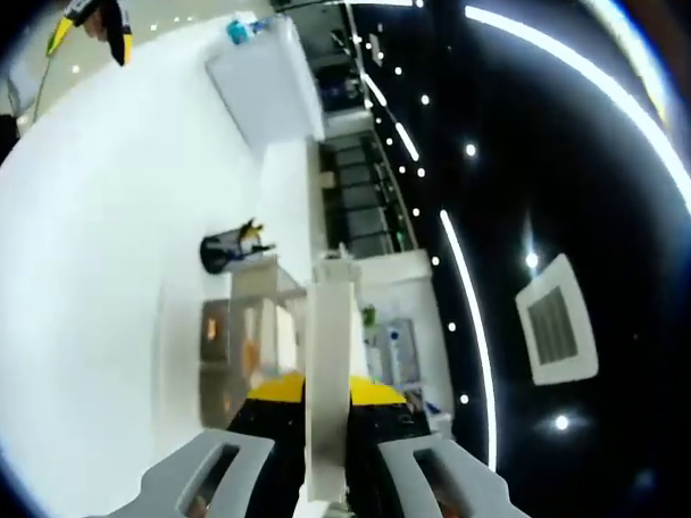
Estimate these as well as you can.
Pixel x=432, y=350 lies at roughly 4.77 meters from the camera.
Out of the pen holder at x=227, y=253 and pixel x=327, y=59, closest to the camera is the pen holder at x=227, y=253.
The distance of pixel x=432, y=350 from the pen holder at x=227, y=253 is about 5.26 meters.
Pixel x=379, y=281 is more remote from the camera than pixel x=367, y=310 by 2.18 meters.
Pixel x=347, y=118 appears at a camera distance of 5.97 meters.
Pixel x=254, y=180 is at a depth of 0.69 meters.
